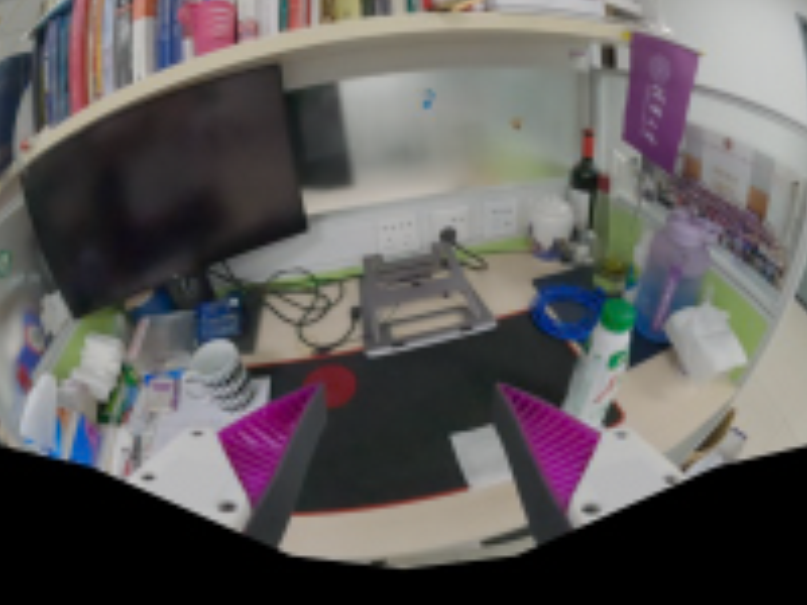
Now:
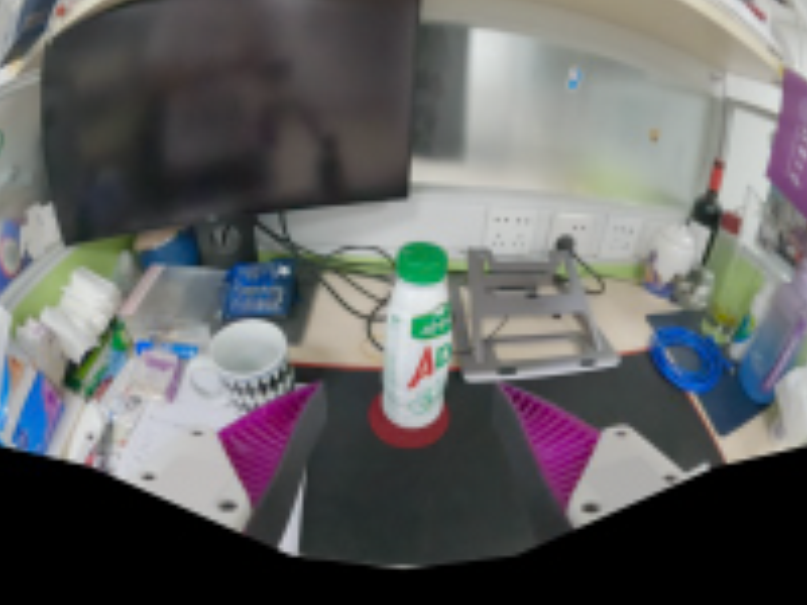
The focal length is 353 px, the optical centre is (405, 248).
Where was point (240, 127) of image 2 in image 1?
[177, 208]
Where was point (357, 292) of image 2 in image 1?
[290, 305]
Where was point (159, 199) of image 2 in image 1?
[134, 270]
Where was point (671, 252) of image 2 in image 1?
[546, 222]
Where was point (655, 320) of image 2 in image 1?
[541, 282]
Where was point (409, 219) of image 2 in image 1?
[317, 243]
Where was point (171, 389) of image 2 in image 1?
[174, 401]
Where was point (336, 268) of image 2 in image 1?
[274, 290]
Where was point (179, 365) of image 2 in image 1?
[175, 383]
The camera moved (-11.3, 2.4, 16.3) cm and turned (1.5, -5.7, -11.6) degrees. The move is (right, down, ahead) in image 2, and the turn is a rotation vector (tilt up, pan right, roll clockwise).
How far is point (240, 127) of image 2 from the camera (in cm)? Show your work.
Same point in image 1: (177, 208)
Lens distortion: too large to triangulate
Depth by eye ≈ 38.3 cm
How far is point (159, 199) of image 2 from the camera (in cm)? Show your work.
Same point in image 1: (134, 270)
Lens distortion: too large to triangulate
Depth by eye ≈ 38.3 cm
